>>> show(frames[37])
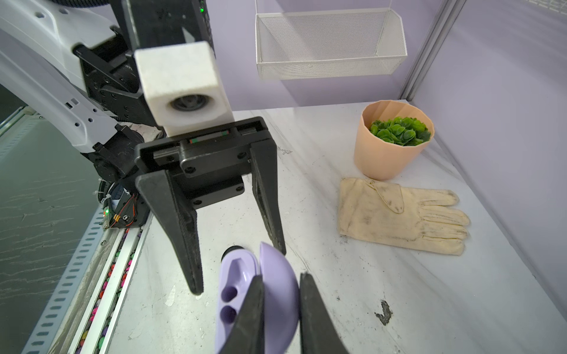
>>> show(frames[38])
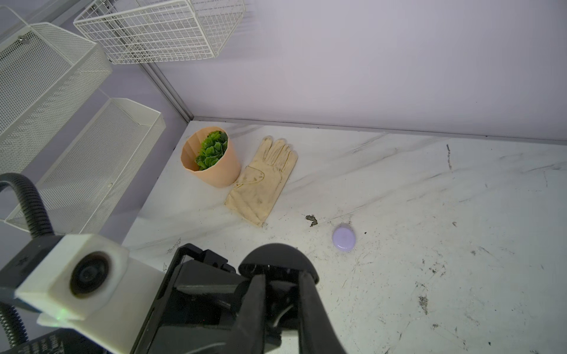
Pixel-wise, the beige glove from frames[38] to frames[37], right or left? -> right
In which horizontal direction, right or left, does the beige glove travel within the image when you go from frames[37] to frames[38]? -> left
